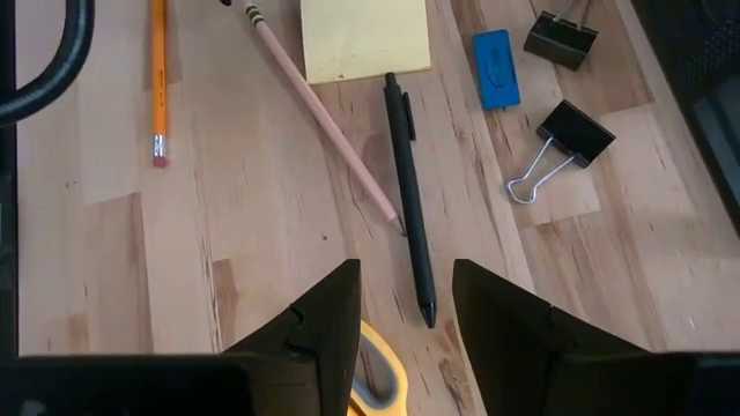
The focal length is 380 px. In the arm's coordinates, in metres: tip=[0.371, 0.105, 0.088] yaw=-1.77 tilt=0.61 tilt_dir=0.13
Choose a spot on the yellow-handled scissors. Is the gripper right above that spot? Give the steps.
Yellow-handled scissors: at (371, 340)
Where the gripper would land: (435, 280)
Error right in the picture ≈ -0.033 m
Error up in the picture ≈ -0.031 m
Picture right, in the arm's axes = (cos(yaw), sin(yaw)) = (cos(-1.77), sin(-1.77)) = (-0.198, -0.980)
Picture up, in the arm's axes = (-sin(yaw), cos(yaw)) = (0.980, -0.198)
Move = error right × picture right + error up × picture up = -0.033 × (-0.198, -0.980) + (-0.031) × (0.980, -0.198) = (-0.024, 0.038) m
Goal = tip + move = (0.371, 0.105) + (-0.024, 0.038) = (0.347, 0.143) m
Length of the move = √((-0.024)² + 0.038²) = 0.045 m
Lined up (within 0.02 m)? 0.045 ≥ 0.02, so no
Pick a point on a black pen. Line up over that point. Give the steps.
Black pen: at (397, 98)
Where the gripper would land: (435, 280)
Error right in the picture ≈ -0.019 m
Error up in the picture ≈ 0.102 m
Picture right, in the arm's axes = (cos(yaw), sin(yaw)) = (cos(-1.77), sin(-1.77)) = (-0.198, -0.980)
Picture up, in the arm's axes = (-sin(yaw), cos(yaw)) = (0.980, -0.198)
Move = error right × picture right + error up × picture up = -0.019 × (-0.198, -0.980) + 0.102 × (0.980, -0.198) = (0.104, -0.002) m
Goal = tip + move = (0.371, 0.105) + (0.104, -0.002) = (0.475, 0.103) m
Length of the move = √(0.104² + (-0.002)²) = 0.104 m
Already lined up (within 0.02 m)? 0.104 ≥ 0.02, so no
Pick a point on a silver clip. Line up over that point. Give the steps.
Silver clip: at (512, 183)
Where the gripper would land: (435, 280)
Error right in the picture ≈ 0.043 m
Error up in the picture ≈ 0.051 m
Picture right, in the arm's axes = (cos(yaw), sin(yaw)) = (cos(-1.77), sin(-1.77)) = (-0.198, -0.980)
Picture up, in the arm's axes = (-sin(yaw), cos(yaw)) = (0.980, -0.198)
Move = error right × picture right + error up × picture up = 0.043 × (-0.198, -0.980) + 0.051 × (0.980, -0.198) = (0.041, -0.052) m
Goal = tip + move = (0.371, 0.105) + (0.041, -0.052) = (0.412, 0.053) m
Length of the move = √(0.041² + (-0.052)²) = 0.066 m
Already lined up (within 0.02 m)? 0.066 ≥ 0.02, so no
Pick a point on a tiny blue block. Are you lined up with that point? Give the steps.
Tiny blue block: at (491, 44)
Where the gripper would land: (435, 280)
Error right in the picture ≈ 0.036 m
Error up in the picture ≈ 0.132 m
Picture right, in the arm's axes = (cos(yaw), sin(yaw)) = (cos(-1.77), sin(-1.77)) = (-0.198, -0.980)
Picture up, in the arm's axes = (-sin(yaw), cos(yaw)) = (0.980, -0.198)
Move = error right × picture right + error up × picture up = 0.036 × (-0.198, -0.980) + 0.132 × (0.980, -0.198) = (0.122, -0.061) m
Goal = tip + move = (0.371, 0.105) + (0.122, -0.061) = (0.493, 0.044) m
Length of the move = √(0.122² + (-0.061)²) = 0.136 m
Lined up (within 0.02 m)? 0.136 ≥ 0.02, so no
